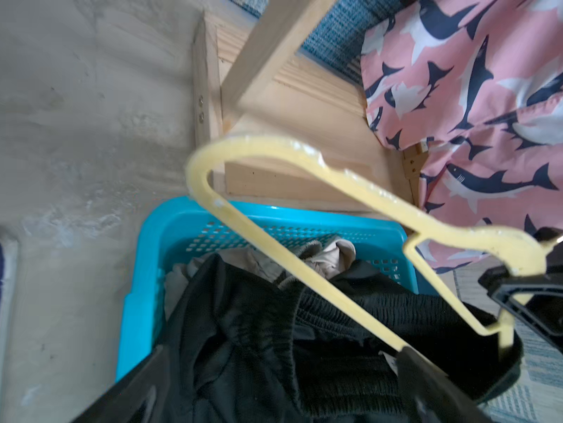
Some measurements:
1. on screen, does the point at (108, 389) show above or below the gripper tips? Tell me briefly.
The point at (108, 389) appears below the gripper tips in the photo.
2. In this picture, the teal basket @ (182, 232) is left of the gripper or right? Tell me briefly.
Left, judging by the image.
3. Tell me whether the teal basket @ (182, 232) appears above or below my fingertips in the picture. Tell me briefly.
In the picture, the teal basket @ (182, 232) is above the fingertips.
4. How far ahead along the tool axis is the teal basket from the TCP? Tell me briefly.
Estimated 9.4 centimetres.
